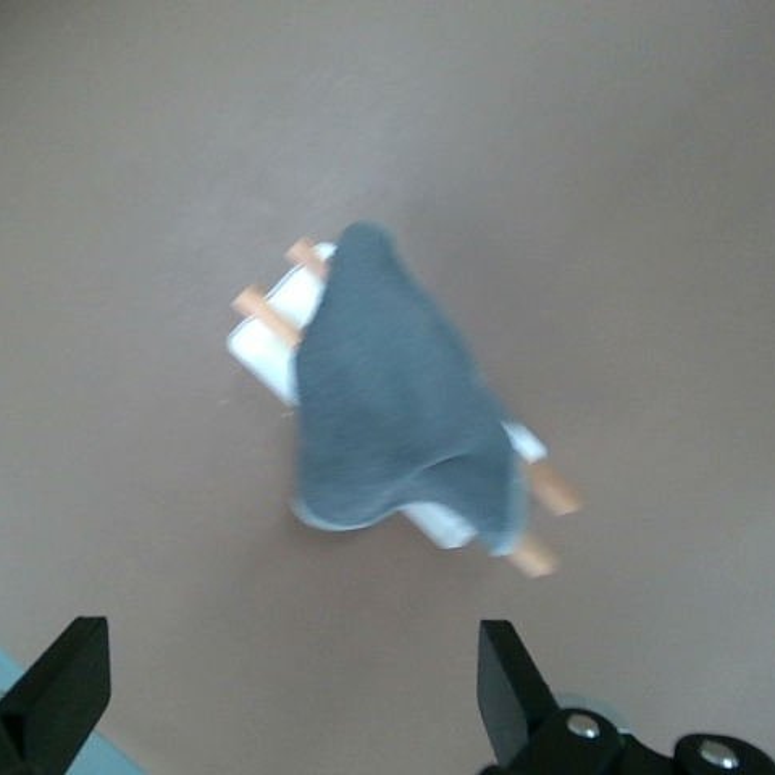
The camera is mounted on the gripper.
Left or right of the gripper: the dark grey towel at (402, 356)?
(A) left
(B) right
B

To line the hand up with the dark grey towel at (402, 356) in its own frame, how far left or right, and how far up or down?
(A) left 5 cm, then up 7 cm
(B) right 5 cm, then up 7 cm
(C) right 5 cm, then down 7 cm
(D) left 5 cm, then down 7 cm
B

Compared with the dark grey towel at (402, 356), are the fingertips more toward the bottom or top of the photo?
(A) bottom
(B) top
A

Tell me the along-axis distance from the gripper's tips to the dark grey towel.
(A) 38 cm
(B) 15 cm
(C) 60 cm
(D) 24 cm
D

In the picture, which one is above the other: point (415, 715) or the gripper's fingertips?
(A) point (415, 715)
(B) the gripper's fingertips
B

